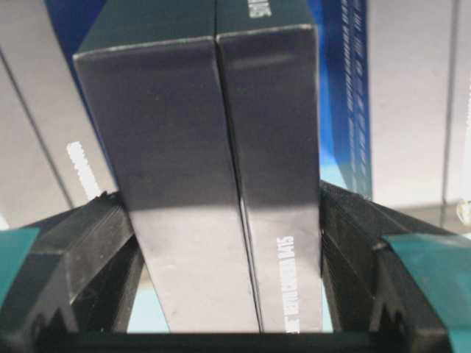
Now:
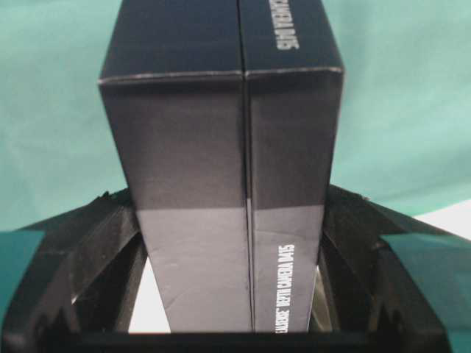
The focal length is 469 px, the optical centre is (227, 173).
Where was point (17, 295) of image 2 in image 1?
on the gripper
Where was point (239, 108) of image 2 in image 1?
moved
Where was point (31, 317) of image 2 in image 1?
on the gripper
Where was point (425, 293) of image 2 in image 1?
on the gripper
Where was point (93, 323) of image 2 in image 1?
on the gripper
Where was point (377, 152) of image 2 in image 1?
out of view
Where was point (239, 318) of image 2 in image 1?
out of view
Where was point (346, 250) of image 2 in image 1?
on the gripper
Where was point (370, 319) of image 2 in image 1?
on the gripper
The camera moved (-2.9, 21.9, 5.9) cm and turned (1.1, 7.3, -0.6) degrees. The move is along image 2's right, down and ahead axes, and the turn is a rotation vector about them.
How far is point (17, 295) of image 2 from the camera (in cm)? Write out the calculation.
Match in image 1: it moves with the camera, so can't triangulate
Depth ≈ 9.1 cm
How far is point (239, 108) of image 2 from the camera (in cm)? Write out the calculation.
Match in image 1: it moved, so can't triangulate
Depth ≈ 10.5 cm
